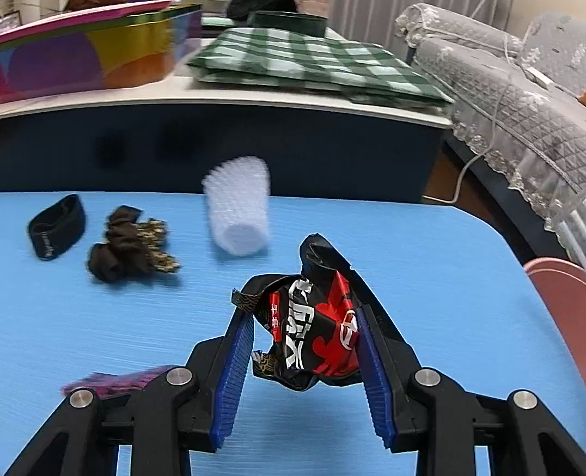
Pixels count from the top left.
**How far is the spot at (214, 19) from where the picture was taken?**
about 0.578 m

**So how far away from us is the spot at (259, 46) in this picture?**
about 0.381 m

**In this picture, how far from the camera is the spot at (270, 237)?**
about 0.287 m

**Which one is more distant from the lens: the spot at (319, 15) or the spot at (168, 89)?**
the spot at (319, 15)

